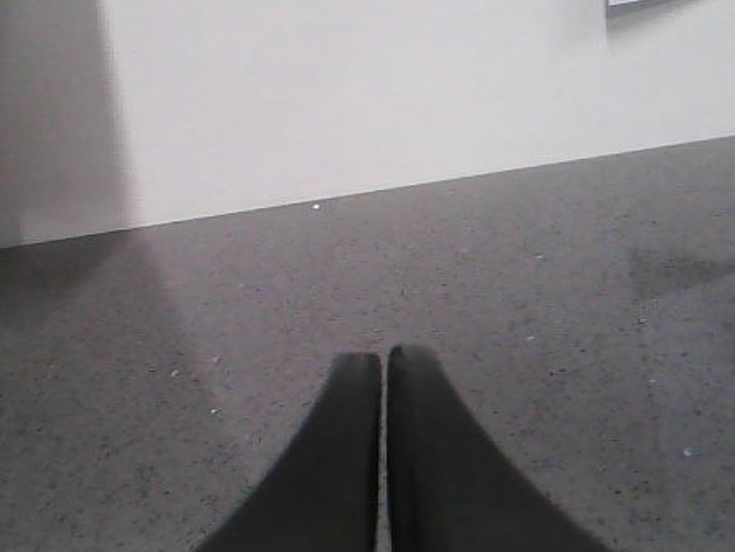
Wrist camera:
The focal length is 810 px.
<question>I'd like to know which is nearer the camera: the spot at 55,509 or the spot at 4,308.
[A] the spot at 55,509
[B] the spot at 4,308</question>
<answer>A</answer>
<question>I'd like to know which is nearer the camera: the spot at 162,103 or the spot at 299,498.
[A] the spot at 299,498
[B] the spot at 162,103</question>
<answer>A</answer>
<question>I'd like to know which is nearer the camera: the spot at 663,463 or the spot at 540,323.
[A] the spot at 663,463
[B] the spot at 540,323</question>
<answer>A</answer>
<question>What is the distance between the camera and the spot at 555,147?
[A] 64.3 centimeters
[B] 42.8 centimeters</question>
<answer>A</answer>
